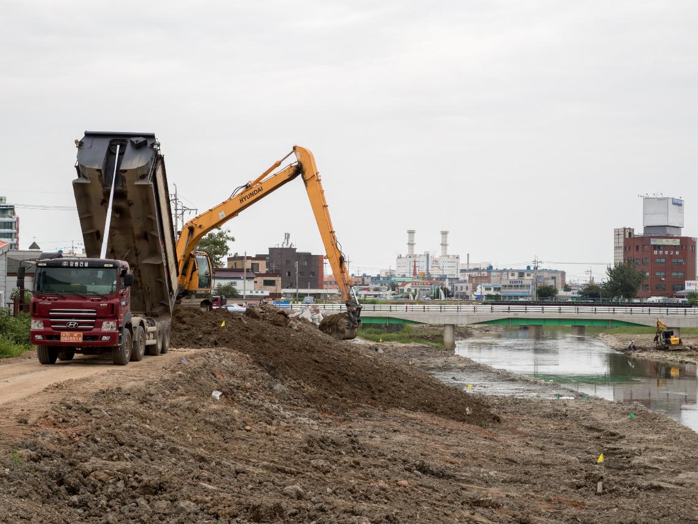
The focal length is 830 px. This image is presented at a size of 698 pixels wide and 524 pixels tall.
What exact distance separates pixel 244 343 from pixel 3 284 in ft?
71.6

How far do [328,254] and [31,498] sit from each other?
2574 cm

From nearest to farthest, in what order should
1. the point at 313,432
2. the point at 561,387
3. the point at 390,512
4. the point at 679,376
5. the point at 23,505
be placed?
1. the point at 23,505
2. the point at 390,512
3. the point at 313,432
4. the point at 561,387
5. the point at 679,376

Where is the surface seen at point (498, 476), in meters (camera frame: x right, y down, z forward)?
(3.42, 4.89, 18.89)

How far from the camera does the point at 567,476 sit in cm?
1994

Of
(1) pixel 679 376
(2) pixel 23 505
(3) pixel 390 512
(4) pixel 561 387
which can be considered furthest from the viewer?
(1) pixel 679 376

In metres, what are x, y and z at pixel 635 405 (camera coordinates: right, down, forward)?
(13.72, 6.86, 39.57)

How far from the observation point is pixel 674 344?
77.2 meters

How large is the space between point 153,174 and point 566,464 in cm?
1381

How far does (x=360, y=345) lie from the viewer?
6156 centimetres

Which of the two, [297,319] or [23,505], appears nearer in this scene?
[23,505]

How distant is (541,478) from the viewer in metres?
19.3

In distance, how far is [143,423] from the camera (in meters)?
15.1

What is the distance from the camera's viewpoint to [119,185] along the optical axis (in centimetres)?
2345

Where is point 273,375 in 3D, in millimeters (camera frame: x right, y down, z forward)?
(-2424, 3647, 26621)

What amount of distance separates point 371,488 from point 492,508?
2525 mm

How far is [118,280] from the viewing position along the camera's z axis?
2128 centimetres

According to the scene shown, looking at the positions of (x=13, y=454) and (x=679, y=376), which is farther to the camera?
(x=679, y=376)

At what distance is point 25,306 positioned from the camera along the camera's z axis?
41.5 meters

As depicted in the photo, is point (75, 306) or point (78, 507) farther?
point (75, 306)

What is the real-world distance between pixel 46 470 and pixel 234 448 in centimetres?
487

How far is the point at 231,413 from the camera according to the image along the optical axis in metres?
19.2

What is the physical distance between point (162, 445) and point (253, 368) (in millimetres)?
12583
